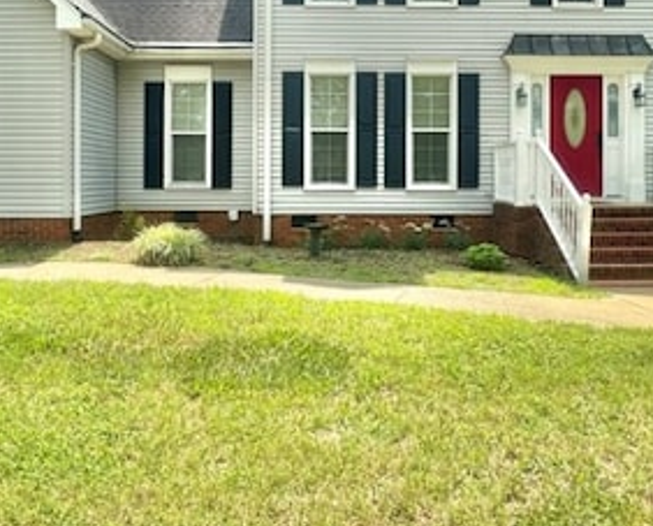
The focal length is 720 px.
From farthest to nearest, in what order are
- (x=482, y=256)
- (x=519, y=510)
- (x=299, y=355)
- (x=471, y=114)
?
(x=471, y=114)
(x=482, y=256)
(x=299, y=355)
(x=519, y=510)

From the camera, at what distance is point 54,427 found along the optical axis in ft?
14.0

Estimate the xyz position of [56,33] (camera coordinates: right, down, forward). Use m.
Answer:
(-4.22, -3.57, 10.53)

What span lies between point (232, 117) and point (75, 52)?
311 centimetres

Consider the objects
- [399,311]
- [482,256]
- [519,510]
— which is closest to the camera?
[519,510]

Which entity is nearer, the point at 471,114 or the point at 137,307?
the point at 137,307

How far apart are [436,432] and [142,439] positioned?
1.72m

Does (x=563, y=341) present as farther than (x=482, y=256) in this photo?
No

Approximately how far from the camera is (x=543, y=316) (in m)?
7.25

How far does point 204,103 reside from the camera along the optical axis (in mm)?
12794

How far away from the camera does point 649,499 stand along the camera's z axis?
3879mm

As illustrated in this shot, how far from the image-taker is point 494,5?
12.1 m

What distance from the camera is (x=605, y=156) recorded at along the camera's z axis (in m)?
12.5

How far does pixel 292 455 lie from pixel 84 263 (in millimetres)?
6259

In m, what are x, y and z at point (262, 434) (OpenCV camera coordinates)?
(-0.39, 0.98, 4.33)

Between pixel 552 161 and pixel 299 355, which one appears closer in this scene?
pixel 299 355

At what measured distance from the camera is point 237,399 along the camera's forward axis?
4806mm

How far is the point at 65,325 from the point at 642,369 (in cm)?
449

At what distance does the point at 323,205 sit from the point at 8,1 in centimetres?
608

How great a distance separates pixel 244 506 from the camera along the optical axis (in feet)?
11.8

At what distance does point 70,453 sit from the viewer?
13.1 feet

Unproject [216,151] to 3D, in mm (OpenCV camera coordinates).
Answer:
(-2041, -2062, 12851)

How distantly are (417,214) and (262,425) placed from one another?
27.6 ft
